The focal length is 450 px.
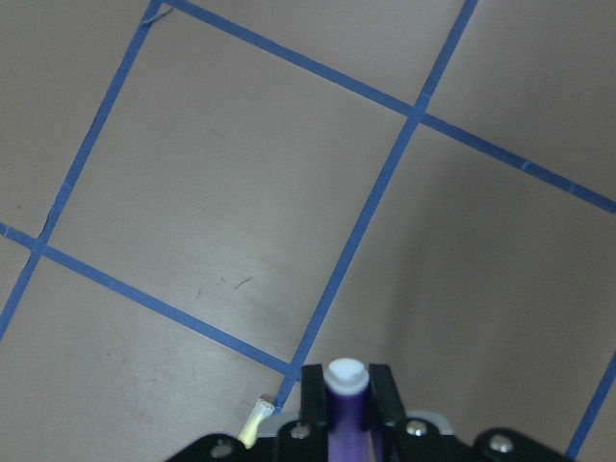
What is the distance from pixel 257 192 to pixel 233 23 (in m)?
0.144

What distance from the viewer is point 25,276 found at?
0.383 meters

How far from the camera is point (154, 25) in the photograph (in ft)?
1.246

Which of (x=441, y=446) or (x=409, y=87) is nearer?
(x=441, y=446)

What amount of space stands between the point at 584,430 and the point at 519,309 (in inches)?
4.55

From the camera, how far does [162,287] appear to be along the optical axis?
380 millimetres

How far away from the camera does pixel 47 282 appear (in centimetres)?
38.2

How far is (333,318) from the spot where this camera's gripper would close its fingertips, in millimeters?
217

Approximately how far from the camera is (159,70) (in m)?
0.380

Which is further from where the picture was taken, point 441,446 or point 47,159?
point 47,159

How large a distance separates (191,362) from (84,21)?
0.306m

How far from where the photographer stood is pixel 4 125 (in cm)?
38.3

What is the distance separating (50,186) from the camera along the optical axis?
38.2 centimetres

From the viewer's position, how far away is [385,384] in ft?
0.442

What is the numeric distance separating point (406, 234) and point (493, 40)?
0.177 metres

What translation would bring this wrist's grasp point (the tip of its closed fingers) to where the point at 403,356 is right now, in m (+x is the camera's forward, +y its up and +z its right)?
(0.215, -0.047, 0.066)

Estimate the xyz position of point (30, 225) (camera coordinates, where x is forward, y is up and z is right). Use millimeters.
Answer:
(383, 6, -241)

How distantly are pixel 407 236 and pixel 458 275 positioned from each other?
0.054 m

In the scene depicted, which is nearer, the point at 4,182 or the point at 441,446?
the point at 441,446

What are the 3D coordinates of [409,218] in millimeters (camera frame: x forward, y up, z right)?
(375, 12, 83)

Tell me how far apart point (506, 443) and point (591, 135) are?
1.147ft

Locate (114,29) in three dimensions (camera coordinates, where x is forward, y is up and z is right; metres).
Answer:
(0.381, 0.174, -0.168)

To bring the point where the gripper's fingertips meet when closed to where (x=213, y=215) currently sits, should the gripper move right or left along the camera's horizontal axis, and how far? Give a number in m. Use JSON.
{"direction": "left", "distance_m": 0.095}

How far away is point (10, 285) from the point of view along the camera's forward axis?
0.383 meters

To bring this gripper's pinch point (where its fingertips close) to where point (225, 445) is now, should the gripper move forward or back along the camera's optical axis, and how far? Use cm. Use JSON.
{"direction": "back", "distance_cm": 5.3}
